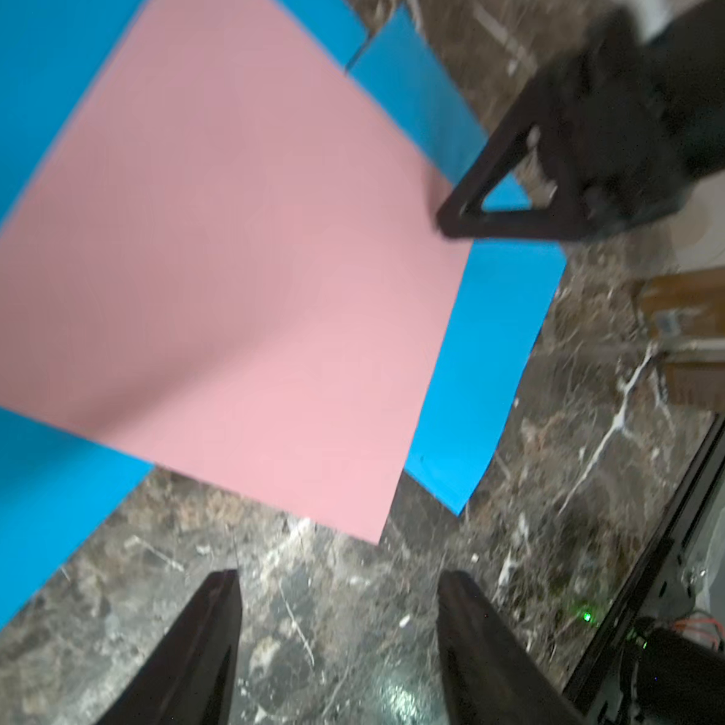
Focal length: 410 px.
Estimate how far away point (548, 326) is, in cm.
28.3
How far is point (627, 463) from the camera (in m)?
0.33
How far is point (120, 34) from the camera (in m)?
0.15
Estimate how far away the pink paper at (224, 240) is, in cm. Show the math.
Physical size ≈ 19.0 cm
Edge pixels: (144, 458), (302, 31)
Apparent size = √((302 - 144)² + (458 - 31)²) = 455 px
Distance = focal length × physical size / apparent size = 410 × 19.0 / 455 = 17.1 cm
